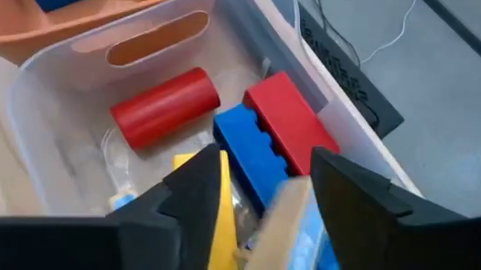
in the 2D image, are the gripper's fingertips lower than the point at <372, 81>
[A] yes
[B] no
[A]

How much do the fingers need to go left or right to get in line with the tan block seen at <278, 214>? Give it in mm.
7 millimeters to the right

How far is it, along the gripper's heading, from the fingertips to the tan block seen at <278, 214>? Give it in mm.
12 millimeters

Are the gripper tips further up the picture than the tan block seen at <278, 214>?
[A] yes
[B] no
[A]

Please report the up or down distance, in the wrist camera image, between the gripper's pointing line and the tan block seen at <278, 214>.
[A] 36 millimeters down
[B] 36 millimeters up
[A]

